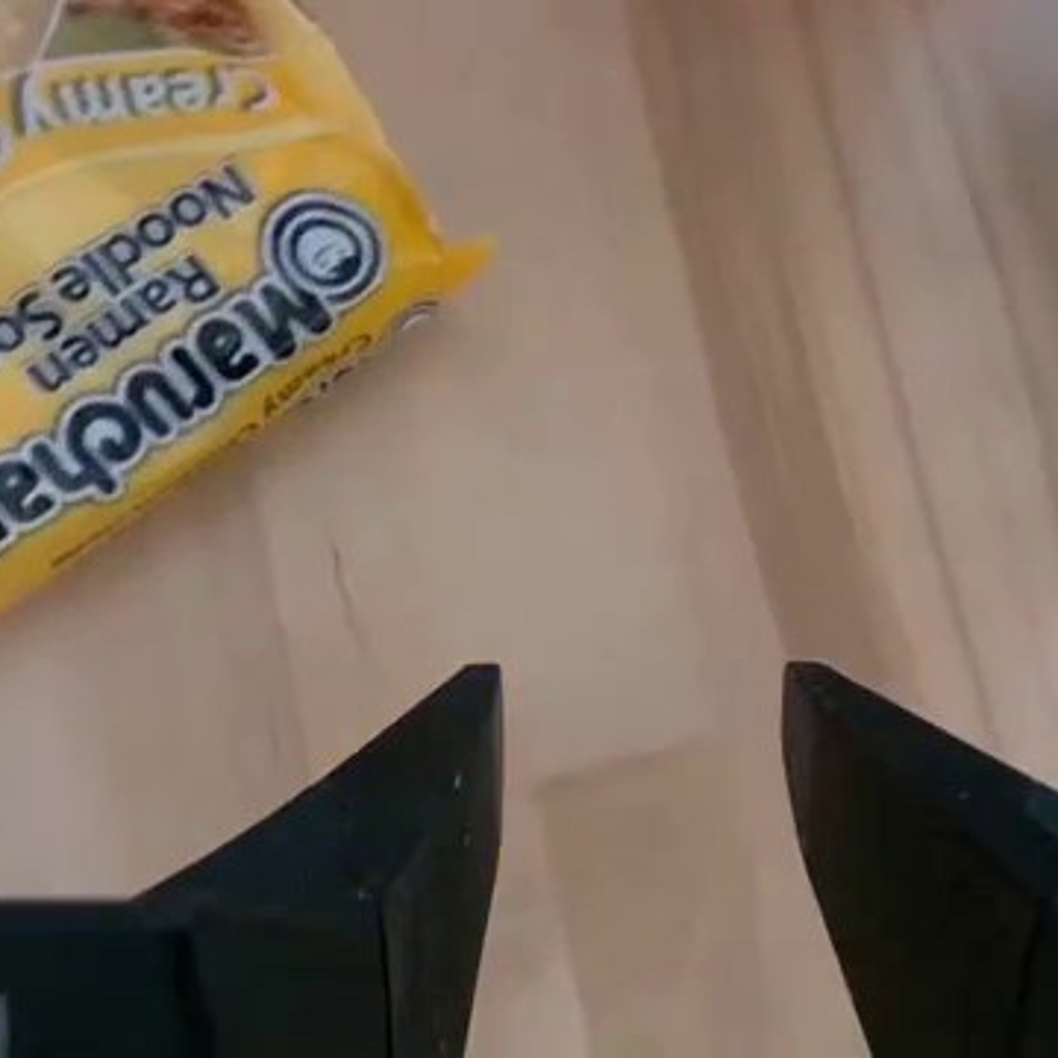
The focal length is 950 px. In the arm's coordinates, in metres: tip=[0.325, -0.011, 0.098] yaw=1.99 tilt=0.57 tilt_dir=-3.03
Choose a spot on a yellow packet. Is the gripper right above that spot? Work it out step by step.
Yellow packet: at (45, 263)
Where the gripper would land: (518, 704)
Gap right in the picture ≈ -0.092 m
Gap up in the picture ≈ 0.075 m
Picture right, in the arm's axes = (cos(yaw), sin(yaw)) = (cos(1.99), sin(1.99)) = (-0.407, 0.913)
Picture up, in the arm's axes = (-sin(yaw), cos(yaw)) = (-0.913, -0.407)
Move = gap right × picture right + gap up × picture up = -0.092 × (-0.407, 0.913) + 0.075 × (-0.913, -0.407) = (-0.031, -0.115) m
Target = tip + move = (0.325, -0.011) + (-0.031, -0.115) = (0.294, -0.126) m
Length of the move = √((-0.031)² + (-0.115)²) = 0.119 m
Lined up (within 0.02 m)? 0.119 ≥ 0.02, so no
